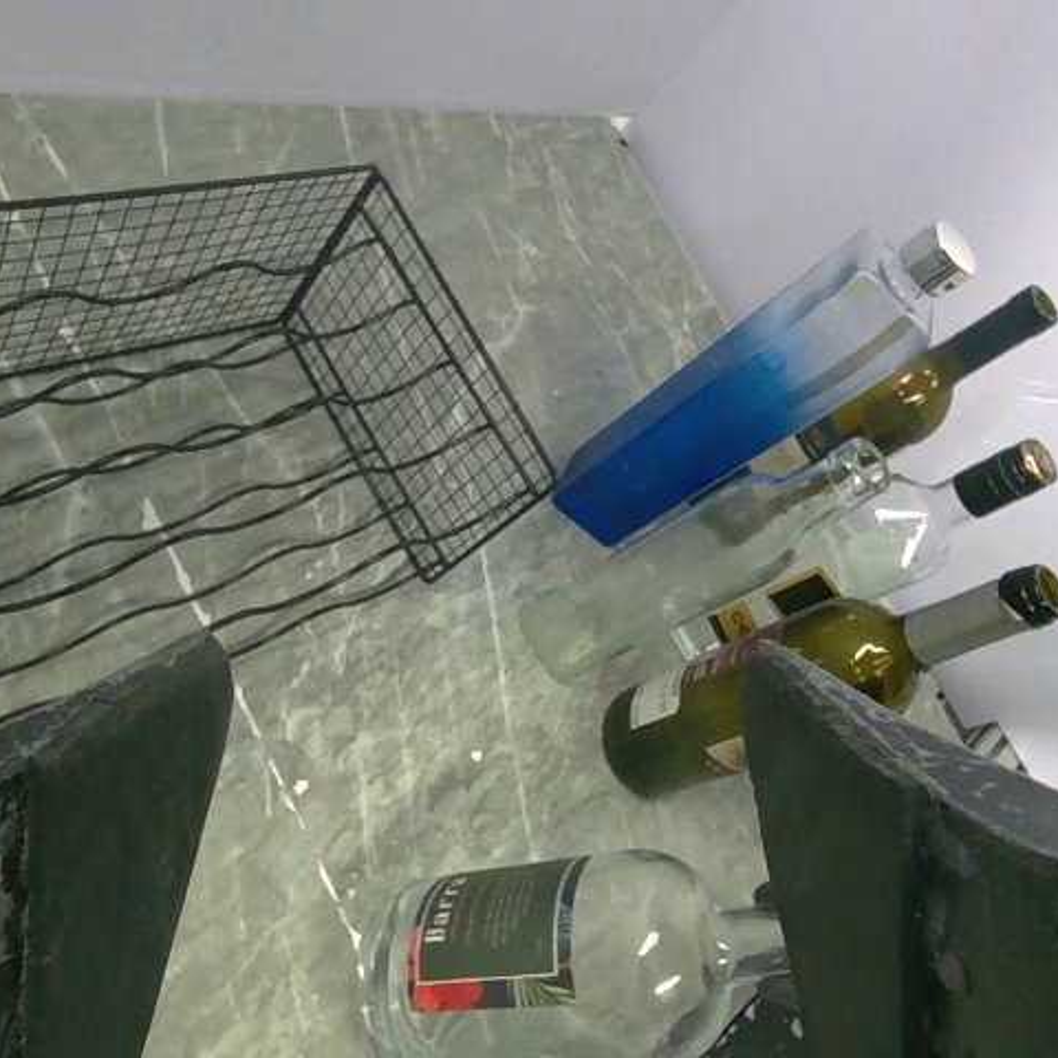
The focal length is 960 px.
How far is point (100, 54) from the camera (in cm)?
58.2
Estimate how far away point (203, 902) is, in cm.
45.2
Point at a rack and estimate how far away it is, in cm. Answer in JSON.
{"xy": [5, 439], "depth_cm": 48.6}
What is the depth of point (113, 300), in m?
0.55
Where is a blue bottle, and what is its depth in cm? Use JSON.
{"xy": [836, 331], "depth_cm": 51.6}
